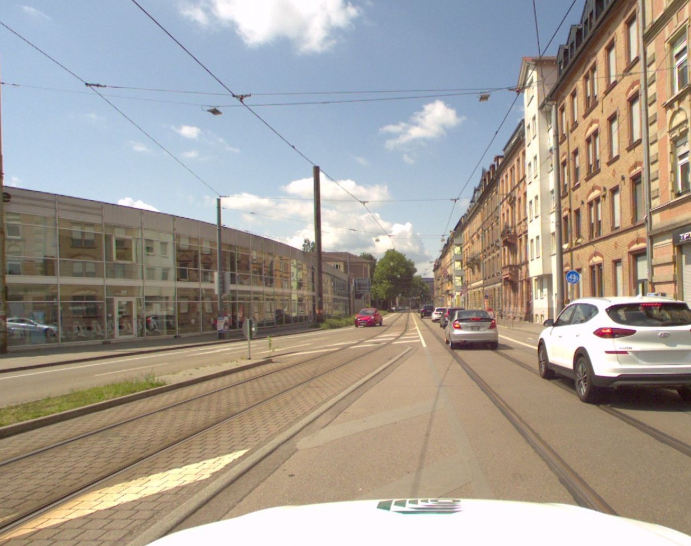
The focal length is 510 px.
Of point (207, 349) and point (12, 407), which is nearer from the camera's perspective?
point (12, 407)

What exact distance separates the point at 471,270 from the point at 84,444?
74.2 meters

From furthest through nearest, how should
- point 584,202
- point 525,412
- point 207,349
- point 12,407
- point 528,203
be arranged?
point 528,203 → point 584,202 → point 207,349 → point 12,407 → point 525,412

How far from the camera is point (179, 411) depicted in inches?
329

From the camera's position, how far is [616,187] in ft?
73.0

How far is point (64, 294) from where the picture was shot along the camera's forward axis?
27.5m

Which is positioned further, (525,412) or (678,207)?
(678,207)

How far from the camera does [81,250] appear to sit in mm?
32739

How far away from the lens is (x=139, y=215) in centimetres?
2987

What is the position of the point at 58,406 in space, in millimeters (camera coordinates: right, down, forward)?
(-4717, 2232, 9197)

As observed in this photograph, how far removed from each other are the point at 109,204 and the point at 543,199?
84.0 feet

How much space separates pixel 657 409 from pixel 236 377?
8911 millimetres

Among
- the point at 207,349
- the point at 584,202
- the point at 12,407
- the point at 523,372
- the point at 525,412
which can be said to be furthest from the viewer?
the point at 584,202

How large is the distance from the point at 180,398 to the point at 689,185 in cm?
1778

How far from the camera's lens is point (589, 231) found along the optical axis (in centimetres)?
2572

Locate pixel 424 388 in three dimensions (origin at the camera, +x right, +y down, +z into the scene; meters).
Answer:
(1.56, 2.18, 9.59)

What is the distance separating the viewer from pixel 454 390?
29.7ft

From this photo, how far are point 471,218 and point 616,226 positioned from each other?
5371 cm

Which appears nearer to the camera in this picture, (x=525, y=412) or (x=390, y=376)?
(x=525, y=412)

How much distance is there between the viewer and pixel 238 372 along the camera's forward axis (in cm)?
1355

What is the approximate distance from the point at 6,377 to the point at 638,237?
22710 millimetres

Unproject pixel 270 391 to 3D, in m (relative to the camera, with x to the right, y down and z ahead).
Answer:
(-1.34, 2.22, 9.82)

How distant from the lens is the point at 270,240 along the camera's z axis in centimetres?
4272
